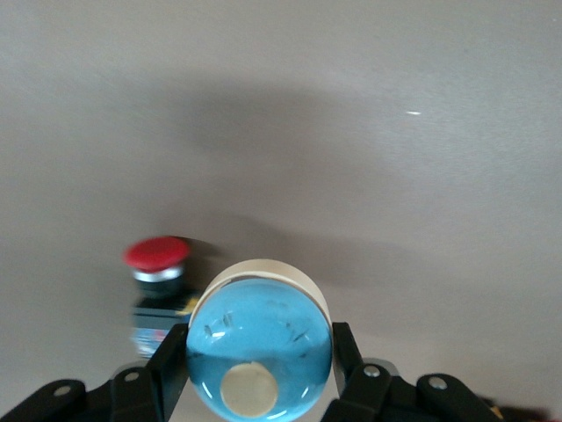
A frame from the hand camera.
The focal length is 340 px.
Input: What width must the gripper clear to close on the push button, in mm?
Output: 31 mm
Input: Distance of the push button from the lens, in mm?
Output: 210 mm
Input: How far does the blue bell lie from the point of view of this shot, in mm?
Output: 120 mm
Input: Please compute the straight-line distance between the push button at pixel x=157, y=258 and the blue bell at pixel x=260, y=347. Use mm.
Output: 116 mm
